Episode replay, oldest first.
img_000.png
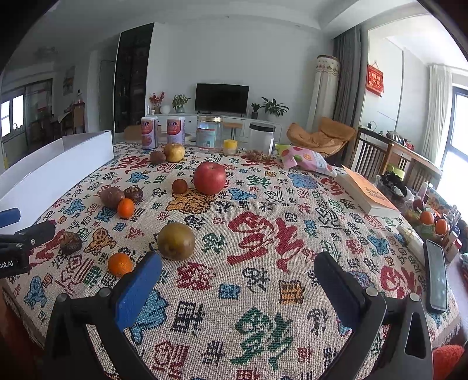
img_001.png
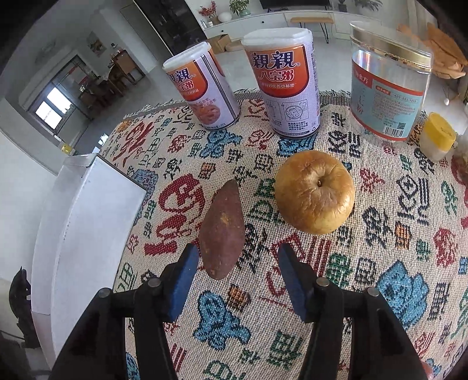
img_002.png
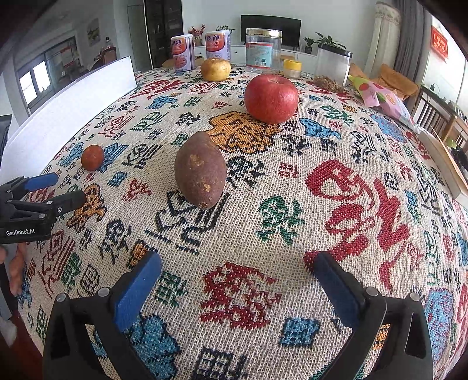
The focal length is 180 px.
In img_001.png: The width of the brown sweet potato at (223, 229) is 4.3 centimetres.
